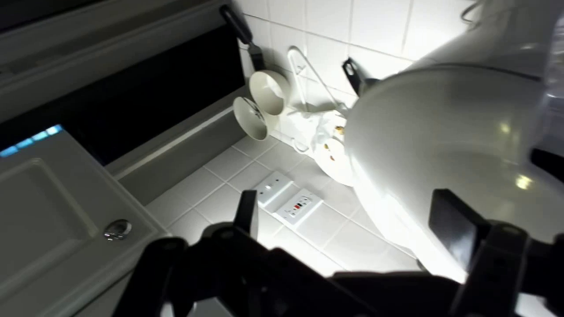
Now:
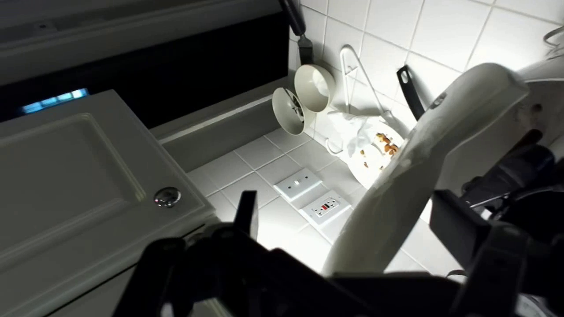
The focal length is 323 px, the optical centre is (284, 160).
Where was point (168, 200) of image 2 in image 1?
[119, 233]
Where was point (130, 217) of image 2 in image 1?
[83, 256]
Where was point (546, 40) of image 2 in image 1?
[463, 17]
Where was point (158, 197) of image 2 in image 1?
[109, 230]
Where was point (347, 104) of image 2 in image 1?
[304, 102]
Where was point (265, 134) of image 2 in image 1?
[233, 144]
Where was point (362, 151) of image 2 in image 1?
[326, 146]
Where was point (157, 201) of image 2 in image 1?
[108, 236]
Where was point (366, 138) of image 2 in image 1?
[325, 133]
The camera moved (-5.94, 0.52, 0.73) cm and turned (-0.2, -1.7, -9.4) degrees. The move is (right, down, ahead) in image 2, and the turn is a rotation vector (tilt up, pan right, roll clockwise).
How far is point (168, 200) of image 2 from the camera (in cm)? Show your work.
Same point in image 1: (119, 233)
Lens distortion: small
Without the rotation = (119, 233) rotated by (0.2, 1.7, 9.4) degrees = (122, 204)
Shift in x = 122 - 168 = -46 px
Pixels from centre = 122 - 284 = -162 px
Depth = (focal length · move right - pixels from centre · move ahead) / shift = (323 · (-5.94) - (-162) · 0.73) / (-46) = (-1918.62 - (-118.26)) / (-46) = -1800.36 / (-46) = 39.1 cm
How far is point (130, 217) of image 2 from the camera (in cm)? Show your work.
Same point in image 1: (83, 256)
Lens distortion: small
Without the rotation = (83, 256) rotated by (0.2, 1.7, 9.4) degrees = (84, 220)
Shift in x = 84 - 130 = -46 px
Pixels from centre = 84 - 284 = -200 px
Depth = (focal length · move right - pixels from centre · move ahead) / shift = (323 · (-5.94) - (-200) · 0.73) / (-46) = (-1918.62 - (-146)) / (-46) = -1772.62 / (-46) = 38.5 cm
